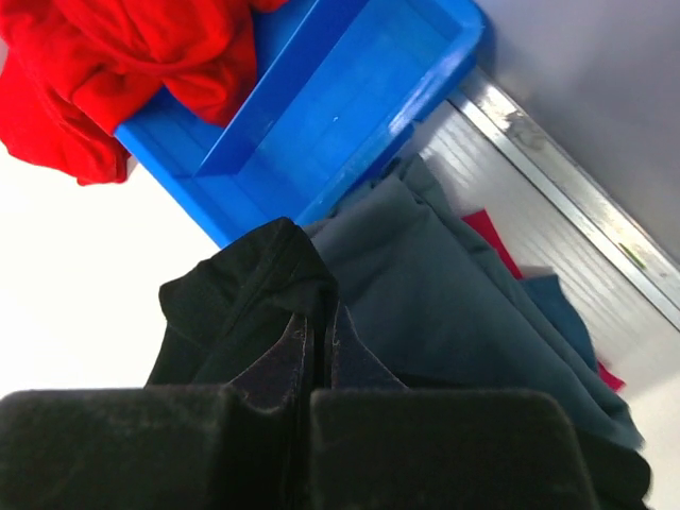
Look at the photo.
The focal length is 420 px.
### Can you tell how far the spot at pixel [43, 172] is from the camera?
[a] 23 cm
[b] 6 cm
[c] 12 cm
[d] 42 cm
[d]

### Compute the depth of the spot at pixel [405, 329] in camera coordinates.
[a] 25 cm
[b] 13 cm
[a]

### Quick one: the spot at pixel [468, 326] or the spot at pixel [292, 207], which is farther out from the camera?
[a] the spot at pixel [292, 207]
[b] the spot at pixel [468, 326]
[a]

